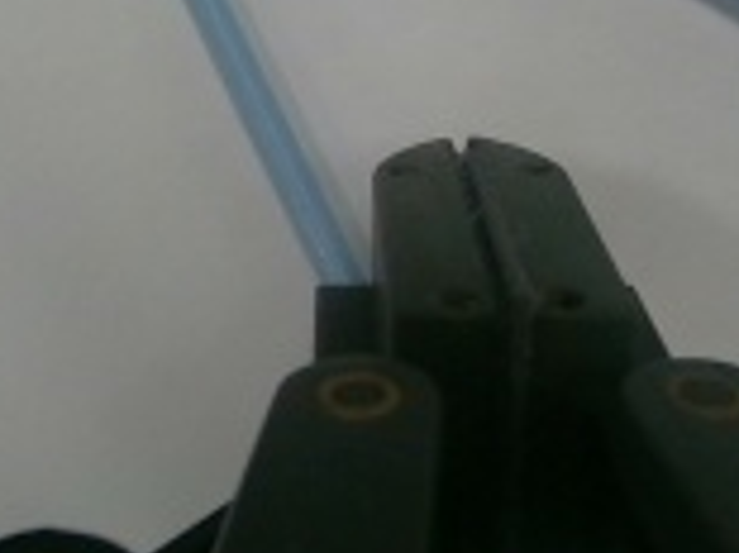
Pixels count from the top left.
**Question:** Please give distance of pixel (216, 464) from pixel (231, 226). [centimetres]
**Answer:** About 2.7cm apart.

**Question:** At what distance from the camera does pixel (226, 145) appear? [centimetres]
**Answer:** 12.1cm or so.

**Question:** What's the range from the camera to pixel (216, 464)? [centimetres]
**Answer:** Roughly 11.4cm from the viewpoint.

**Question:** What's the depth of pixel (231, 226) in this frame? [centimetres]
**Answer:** Depth: 11.9cm.

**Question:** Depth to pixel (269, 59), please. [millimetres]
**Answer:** Roughly 122mm.

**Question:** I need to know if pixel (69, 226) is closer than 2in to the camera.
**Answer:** Nope.

